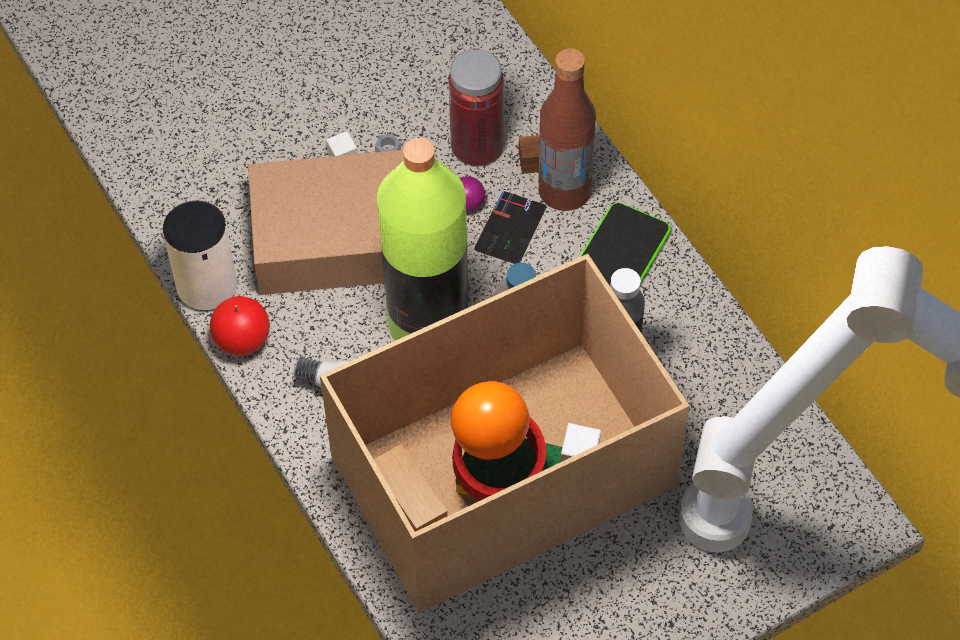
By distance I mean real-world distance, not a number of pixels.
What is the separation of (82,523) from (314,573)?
0.336m

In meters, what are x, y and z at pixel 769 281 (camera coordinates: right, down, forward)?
(0.429, -0.057, 3.253)

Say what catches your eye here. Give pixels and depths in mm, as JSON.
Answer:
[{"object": "bottle", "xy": [422, 241], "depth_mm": 2160}, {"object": "nut", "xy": [387, 141], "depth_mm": 2489}]

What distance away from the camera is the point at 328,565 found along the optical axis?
3.017 m

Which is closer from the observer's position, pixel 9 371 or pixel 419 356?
pixel 419 356

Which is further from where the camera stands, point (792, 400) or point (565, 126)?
point (565, 126)

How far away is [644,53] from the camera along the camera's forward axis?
3482 mm

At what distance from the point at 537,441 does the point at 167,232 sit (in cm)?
44.9

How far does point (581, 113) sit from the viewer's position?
2.313 metres

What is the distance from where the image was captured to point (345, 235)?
2353 mm

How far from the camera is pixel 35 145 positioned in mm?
3399

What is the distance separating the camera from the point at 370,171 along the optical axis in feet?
7.865

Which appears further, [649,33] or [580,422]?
[649,33]

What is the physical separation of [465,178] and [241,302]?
0.293 m

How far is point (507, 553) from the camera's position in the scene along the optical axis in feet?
7.153

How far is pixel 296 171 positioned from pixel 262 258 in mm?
118

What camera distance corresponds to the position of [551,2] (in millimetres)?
3539

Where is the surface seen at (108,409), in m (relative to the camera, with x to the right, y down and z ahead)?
(-0.534, 0.129, 3.150)
